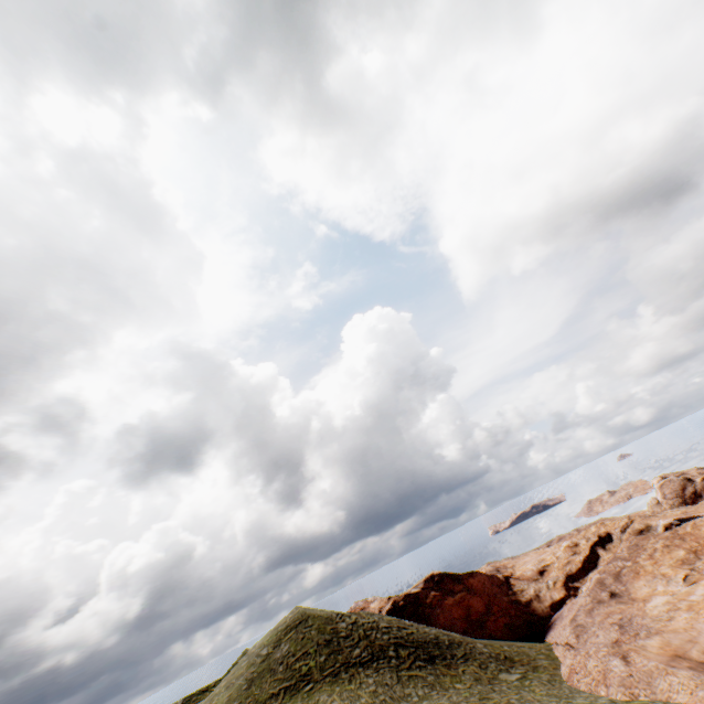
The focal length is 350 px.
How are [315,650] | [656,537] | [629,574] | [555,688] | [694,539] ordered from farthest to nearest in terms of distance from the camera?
[656,537] → [694,539] → [629,574] → [315,650] → [555,688]

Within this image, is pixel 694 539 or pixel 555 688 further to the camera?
pixel 694 539

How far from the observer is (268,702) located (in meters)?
24.1

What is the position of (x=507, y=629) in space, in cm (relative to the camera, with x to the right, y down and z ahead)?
(1763, 3155, 3999)

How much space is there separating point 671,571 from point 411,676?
26958mm

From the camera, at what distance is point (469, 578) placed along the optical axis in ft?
146

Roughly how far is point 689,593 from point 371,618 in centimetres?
2444

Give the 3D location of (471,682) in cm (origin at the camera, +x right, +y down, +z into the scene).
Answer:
(814, 2246, 2391)

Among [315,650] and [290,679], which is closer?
[290,679]

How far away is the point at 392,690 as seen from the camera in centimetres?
2316

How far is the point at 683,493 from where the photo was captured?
6652cm

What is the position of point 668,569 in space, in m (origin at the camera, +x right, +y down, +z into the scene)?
(29.66, 20.48, 33.03)

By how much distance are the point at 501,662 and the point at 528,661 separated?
2.24 metres

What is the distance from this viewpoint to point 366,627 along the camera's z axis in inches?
1190

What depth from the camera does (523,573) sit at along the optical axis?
55792mm

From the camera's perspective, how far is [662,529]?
4171cm

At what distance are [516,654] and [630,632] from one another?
897cm

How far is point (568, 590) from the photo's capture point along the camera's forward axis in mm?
45455

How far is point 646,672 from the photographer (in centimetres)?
1875

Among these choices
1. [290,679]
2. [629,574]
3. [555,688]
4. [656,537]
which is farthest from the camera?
[656,537]

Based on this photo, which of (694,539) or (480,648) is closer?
(480,648)

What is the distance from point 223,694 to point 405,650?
14066mm

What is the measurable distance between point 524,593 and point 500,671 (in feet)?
93.4
